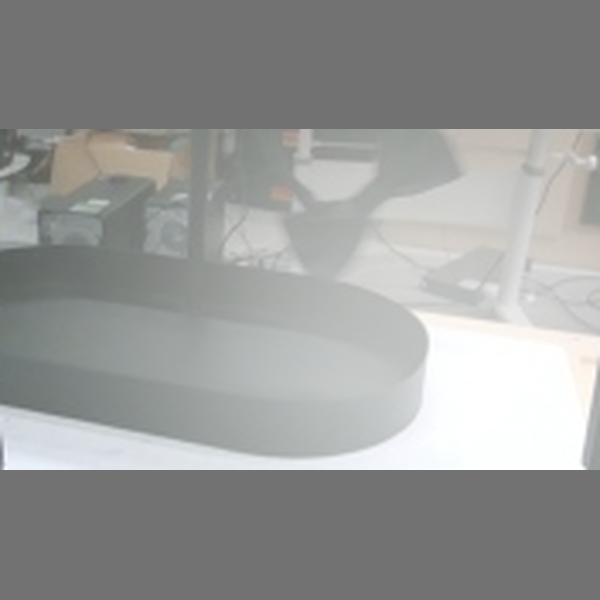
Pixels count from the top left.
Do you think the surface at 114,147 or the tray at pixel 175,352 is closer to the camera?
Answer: The tray at pixel 175,352.
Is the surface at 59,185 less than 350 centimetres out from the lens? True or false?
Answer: True.
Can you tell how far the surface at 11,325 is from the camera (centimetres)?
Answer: Approximately 43.4 centimetres.
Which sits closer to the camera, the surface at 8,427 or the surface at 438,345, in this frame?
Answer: The surface at 8,427.
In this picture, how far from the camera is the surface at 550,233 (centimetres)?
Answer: Approximately 255.5 centimetres.
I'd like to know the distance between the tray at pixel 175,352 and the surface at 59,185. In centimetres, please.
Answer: Approximately 251.9 centimetres.
